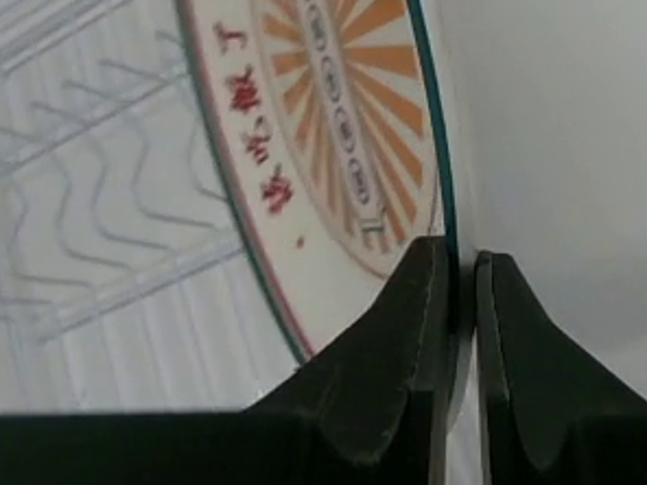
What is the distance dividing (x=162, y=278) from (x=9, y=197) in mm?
134

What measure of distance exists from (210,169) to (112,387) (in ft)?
0.464

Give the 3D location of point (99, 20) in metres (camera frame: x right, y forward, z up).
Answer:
(-0.136, 0.548, 0.138)

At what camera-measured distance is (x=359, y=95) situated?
20.2 centimetres

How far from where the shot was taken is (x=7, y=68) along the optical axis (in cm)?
58.7

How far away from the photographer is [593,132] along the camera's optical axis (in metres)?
0.388

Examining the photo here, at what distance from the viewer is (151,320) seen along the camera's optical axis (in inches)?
20.56

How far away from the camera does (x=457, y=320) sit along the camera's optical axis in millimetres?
133

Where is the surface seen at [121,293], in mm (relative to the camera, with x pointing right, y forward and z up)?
(-115, 534, -28)

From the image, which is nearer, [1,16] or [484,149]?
[484,149]

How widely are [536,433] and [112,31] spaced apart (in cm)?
51.3

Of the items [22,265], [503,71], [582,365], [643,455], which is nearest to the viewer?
[643,455]

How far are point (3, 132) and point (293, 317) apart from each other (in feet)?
1.321

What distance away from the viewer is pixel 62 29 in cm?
56.3

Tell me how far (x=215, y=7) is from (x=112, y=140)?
0.974 feet

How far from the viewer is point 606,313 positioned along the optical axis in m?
0.385

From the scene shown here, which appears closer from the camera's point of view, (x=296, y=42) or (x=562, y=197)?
(x=296, y=42)

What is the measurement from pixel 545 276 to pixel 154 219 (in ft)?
0.775

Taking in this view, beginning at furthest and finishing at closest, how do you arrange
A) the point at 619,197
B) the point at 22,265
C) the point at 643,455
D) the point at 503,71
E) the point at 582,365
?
the point at 22,265, the point at 503,71, the point at 619,197, the point at 582,365, the point at 643,455

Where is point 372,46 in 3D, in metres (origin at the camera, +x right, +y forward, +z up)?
(0.011, 0.190, 0.044)

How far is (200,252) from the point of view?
50.5 centimetres

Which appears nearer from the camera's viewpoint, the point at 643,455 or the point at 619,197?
the point at 643,455

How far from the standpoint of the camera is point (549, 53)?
1.308 feet
